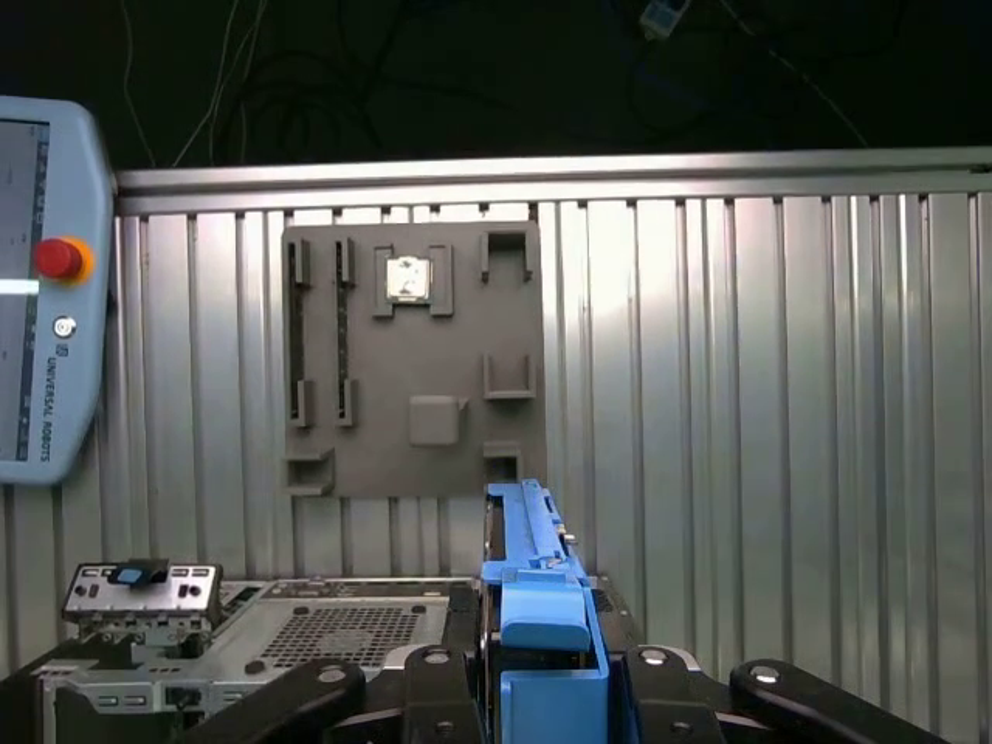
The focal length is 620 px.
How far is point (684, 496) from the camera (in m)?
0.493
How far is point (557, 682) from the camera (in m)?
0.117
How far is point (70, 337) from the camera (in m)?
0.460
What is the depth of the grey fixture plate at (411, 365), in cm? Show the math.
Actual size ≈ 21.6 cm
Edge pixels: (411, 224), (416, 497)
Size in pixels = sqrt((416 - 411)^2 + (497 - 224)^2) = 273 px
Distance from the camera = focal length * actual size / size in pixels = 620 * 21.6 / 273 = 49.1 cm
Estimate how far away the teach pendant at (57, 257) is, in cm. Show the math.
Actual size ≈ 29.0 cm
Edge pixels: (57, 101), (57, 482)
Size in pixels = 482 - 101 = 381 px
Distance from the camera = focal length * actual size / size in pixels = 620 * 29.0 / 381 = 47.2 cm
